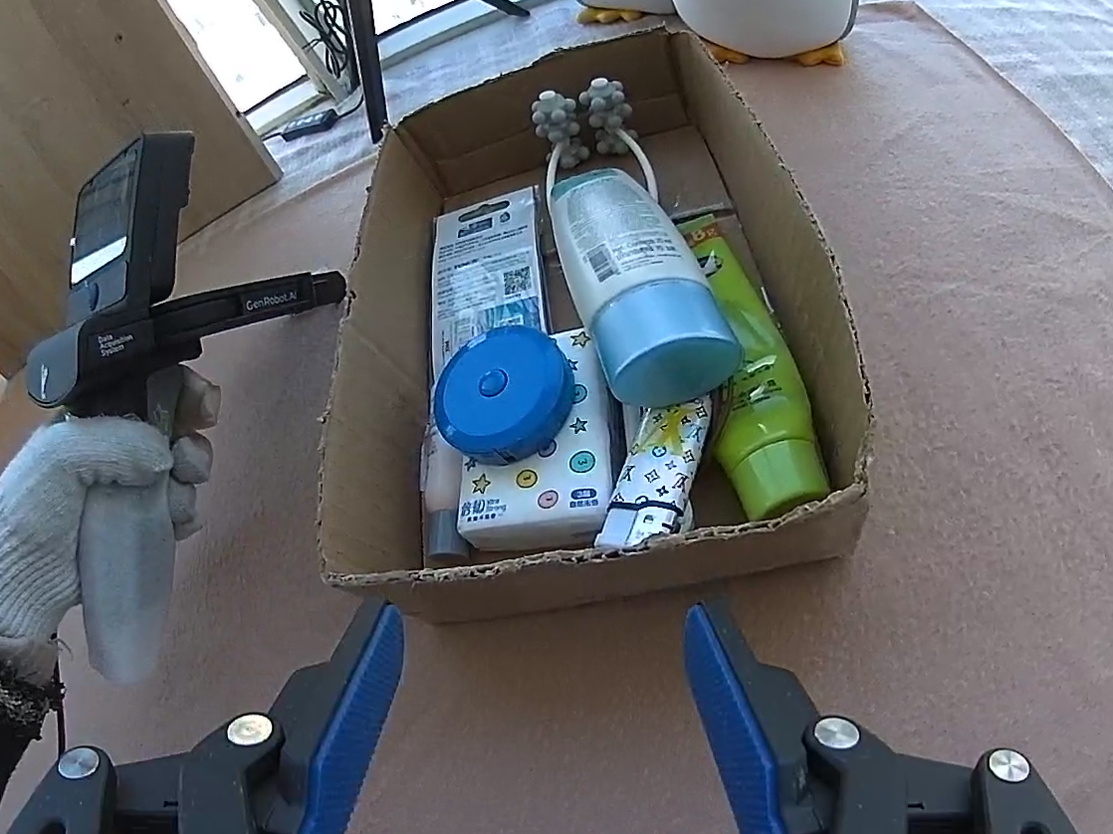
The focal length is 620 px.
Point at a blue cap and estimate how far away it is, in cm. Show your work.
Pixel: (501, 397)
Opposite edges: (447, 441), (559, 350)
Size in pixels = √((559 − 447)² + (441 − 350)²) = 144 px
Physical size ≈ 4.8 cm
Distance = focal length × physical size / size in pixels = 620 × 4.8 / 144 = 20.7 cm
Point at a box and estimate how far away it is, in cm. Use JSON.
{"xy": [468, 145], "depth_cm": 31.3}
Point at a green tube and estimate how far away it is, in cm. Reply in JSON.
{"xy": [767, 447], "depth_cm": 17.7}
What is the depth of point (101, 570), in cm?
18.9
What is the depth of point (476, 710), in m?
0.208
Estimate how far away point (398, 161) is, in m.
0.296
